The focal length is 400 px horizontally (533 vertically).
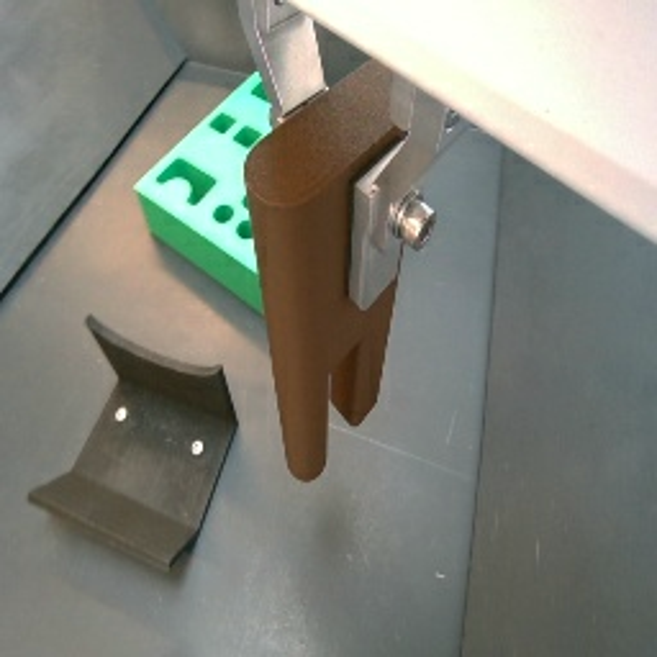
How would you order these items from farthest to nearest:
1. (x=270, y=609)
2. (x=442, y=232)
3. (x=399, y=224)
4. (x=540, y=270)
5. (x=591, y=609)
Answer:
(x=442, y=232), (x=540, y=270), (x=270, y=609), (x=591, y=609), (x=399, y=224)

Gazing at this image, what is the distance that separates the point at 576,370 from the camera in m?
0.308

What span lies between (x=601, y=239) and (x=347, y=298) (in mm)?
309

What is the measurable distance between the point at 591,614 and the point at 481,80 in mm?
260

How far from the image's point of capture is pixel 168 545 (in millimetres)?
290

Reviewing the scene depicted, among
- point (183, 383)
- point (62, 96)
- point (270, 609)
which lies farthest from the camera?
point (62, 96)

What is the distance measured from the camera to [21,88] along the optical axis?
47.0cm

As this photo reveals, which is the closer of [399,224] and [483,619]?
[399,224]

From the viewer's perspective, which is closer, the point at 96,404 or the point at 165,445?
the point at 165,445

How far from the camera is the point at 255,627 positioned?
290 mm

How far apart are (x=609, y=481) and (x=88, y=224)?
0.540 m

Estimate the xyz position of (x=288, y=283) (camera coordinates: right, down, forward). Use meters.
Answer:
(-0.010, -0.011, 0.126)

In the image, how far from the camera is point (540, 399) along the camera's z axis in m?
0.320

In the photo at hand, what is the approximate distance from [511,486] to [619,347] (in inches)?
4.28

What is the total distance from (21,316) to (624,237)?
1.880 feet

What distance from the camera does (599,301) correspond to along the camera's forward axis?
319 millimetres

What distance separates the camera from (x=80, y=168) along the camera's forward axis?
49.7cm

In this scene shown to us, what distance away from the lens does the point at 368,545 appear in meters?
0.316

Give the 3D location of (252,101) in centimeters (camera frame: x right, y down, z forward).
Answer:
(-8.5, -21.3, 49.8)

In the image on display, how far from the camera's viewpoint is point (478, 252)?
45.4cm

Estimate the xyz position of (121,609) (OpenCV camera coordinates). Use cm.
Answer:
(-14.8, 15.7, 29.5)

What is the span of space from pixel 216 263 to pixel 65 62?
0.319 meters
